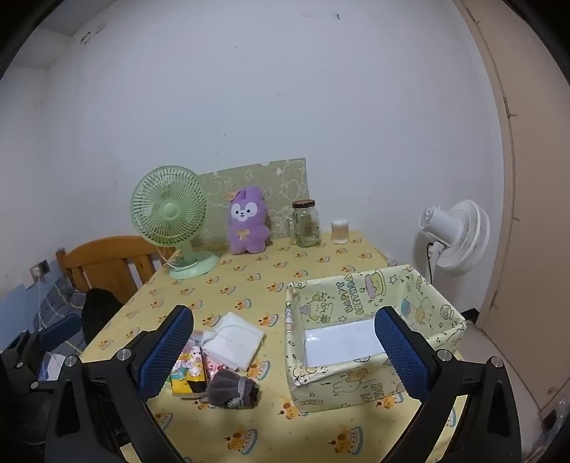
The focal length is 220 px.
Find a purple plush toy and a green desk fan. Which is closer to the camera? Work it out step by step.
Purple plush toy: pixel (248, 232), depth ≈ 67.9 cm
Green desk fan: pixel (169, 206), depth ≈ 48.0 cm
Compare the depths: 48.0 < 67.9
Answer: green desk fan
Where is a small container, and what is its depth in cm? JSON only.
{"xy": [301, 224], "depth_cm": 66.8}
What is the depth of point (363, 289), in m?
0.304
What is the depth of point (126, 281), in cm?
85.5
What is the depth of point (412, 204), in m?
0.748
